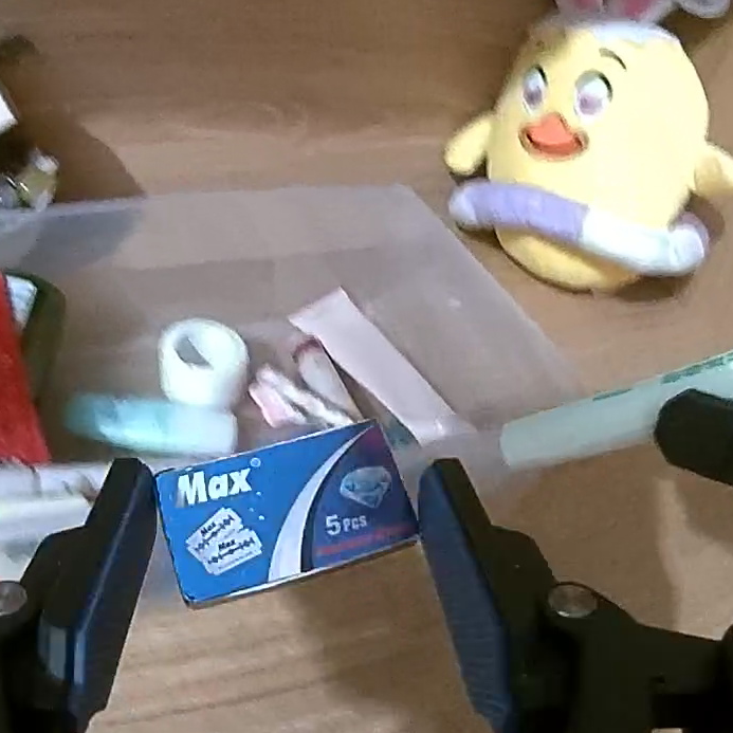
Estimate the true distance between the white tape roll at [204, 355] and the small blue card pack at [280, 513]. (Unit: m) 0.179 m.
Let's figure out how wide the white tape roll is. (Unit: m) 0.038 m.
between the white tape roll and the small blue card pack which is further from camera The white tape roll.
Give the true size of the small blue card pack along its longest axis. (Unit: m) 0.047 m.
